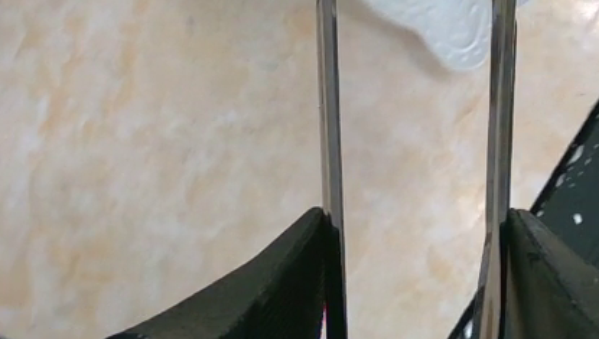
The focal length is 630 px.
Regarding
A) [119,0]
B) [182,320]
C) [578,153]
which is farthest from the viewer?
[119,0]

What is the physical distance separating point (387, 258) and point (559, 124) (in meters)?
0.133

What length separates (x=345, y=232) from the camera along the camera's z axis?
1.253 ft

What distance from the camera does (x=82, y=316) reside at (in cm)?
40.7

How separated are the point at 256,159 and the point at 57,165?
4.56 inches

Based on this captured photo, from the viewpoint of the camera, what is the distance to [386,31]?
365 mm

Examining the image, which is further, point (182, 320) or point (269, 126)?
point (269, 126)

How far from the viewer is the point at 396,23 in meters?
0.364

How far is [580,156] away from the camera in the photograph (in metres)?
0.357

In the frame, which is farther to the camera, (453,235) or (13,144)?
(13,144)

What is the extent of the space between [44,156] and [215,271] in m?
0.120

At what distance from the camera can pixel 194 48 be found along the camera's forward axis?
1.245 feet

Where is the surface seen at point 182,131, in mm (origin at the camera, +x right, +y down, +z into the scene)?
(-67, -23, 386)

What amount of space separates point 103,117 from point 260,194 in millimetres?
101

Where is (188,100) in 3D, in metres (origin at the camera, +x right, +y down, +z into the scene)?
(-0.063, -0.041, 0.383)

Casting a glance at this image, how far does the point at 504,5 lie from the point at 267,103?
150mm

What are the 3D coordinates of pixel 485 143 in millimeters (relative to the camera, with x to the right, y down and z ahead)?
(113, -16, 365)

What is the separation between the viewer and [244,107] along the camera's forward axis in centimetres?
38.0

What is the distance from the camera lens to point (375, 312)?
0.385 m

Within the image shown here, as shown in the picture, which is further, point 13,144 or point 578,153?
point 13,144

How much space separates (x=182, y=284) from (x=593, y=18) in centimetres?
29.6

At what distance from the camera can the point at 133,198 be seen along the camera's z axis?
0.394 m

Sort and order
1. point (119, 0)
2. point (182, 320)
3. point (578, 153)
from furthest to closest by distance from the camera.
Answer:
point (119, 0) > point (578, 153) > point (182, 320)
